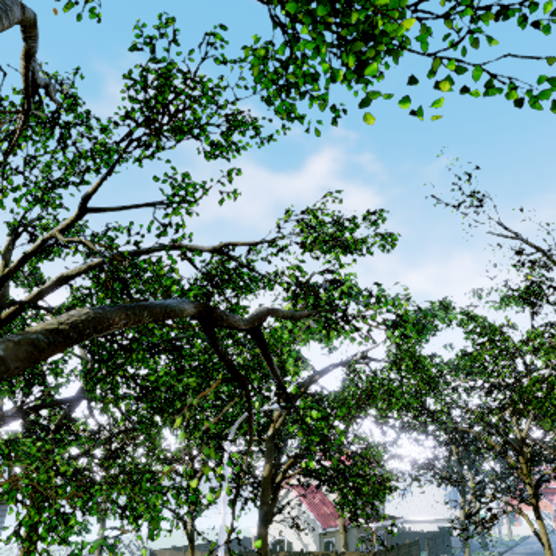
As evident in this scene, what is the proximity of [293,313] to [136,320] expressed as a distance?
279 centimetres

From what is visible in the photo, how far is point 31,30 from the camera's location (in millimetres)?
5722

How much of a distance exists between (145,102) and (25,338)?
24.3 feet

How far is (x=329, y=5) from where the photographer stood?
15.5ft

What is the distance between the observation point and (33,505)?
10.1 metres

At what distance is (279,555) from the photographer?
136ft

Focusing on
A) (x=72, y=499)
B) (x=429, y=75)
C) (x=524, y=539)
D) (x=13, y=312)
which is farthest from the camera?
(x=524, y=539)

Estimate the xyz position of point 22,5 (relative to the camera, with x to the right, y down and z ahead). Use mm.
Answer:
(-2273, -2494, 4541)

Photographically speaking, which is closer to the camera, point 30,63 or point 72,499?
point 30,63

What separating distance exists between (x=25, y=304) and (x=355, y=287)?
8.65 meters

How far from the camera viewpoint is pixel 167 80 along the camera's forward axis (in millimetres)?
9150

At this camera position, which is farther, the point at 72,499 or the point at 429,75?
the point at 72,499

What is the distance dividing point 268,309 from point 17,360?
10.8ft

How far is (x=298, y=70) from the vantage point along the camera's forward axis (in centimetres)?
570

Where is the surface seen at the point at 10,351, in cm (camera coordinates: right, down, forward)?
(-152, 39, 315)

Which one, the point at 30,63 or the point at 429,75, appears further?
the point at 30,63

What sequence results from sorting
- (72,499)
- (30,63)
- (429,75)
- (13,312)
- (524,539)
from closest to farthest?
1. (429,75)
2. (30,63)
3. (72,499)
4. (13,312)
5. (524,539)

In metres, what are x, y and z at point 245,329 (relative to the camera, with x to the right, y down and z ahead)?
(-0.32, 0.53, 5.79)

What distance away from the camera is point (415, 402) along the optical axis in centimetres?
1763

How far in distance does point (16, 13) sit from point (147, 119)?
5.88 m

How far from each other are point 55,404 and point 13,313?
2730 millimetres

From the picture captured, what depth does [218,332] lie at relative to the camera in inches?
759

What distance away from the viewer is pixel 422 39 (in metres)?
3.39
